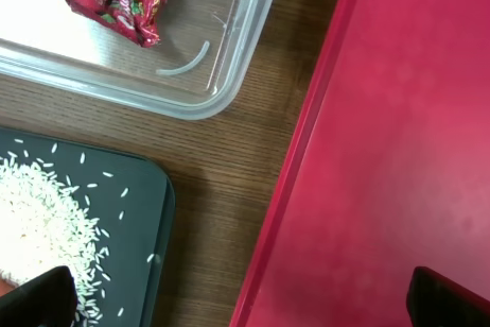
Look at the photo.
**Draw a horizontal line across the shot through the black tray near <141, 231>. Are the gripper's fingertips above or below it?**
The gripper's fingertips appear below the black tray near <141, 231> in the shot.

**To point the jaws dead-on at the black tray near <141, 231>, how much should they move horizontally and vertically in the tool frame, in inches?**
Shift 2.7 in to the left and 2.9 in down.

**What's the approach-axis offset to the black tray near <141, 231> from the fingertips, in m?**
0.118 m forward.

